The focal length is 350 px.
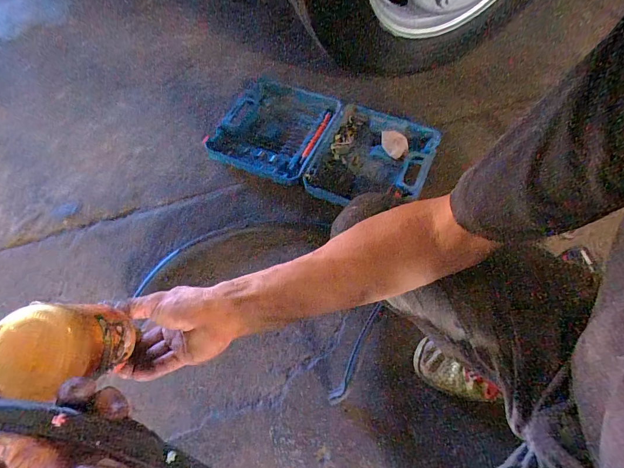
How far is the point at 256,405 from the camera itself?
1.915ft

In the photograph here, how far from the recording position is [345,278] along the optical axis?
343mm

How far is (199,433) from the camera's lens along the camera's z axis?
545 millimetres

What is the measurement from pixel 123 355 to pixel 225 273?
1.406 feet

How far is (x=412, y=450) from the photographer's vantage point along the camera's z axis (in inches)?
21.65

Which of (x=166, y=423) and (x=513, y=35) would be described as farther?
(x=513, y=35)

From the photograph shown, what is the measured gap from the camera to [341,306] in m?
0.352

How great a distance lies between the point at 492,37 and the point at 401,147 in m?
0.413

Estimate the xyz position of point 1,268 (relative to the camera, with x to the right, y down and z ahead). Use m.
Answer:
(-0.598, 0.065, 0.659)

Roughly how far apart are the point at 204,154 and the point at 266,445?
2.062 feet

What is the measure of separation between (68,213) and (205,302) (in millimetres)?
598

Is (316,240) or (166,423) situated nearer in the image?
(166,423)

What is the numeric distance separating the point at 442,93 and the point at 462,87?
0.076 m

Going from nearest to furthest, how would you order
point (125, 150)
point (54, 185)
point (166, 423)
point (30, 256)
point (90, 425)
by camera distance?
point (90, 425)
point (166, 423)
point (30, 256)
point (54, 185)
point (125, 150)

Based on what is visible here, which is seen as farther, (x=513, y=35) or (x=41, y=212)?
(x=513, y=35)

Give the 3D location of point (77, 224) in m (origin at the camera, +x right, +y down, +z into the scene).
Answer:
(-0.491, -0.020, 0.721)

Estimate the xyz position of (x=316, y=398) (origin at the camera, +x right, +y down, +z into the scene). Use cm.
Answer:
(0.6, 27.5, 58.8)

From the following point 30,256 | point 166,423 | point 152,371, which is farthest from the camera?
point 30,256

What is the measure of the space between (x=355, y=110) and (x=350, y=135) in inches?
3.13

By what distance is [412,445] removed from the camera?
55.3 centimetres

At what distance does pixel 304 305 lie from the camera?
13.66 inches

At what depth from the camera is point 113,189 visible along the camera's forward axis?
2.585ft

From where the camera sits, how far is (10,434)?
0.192m
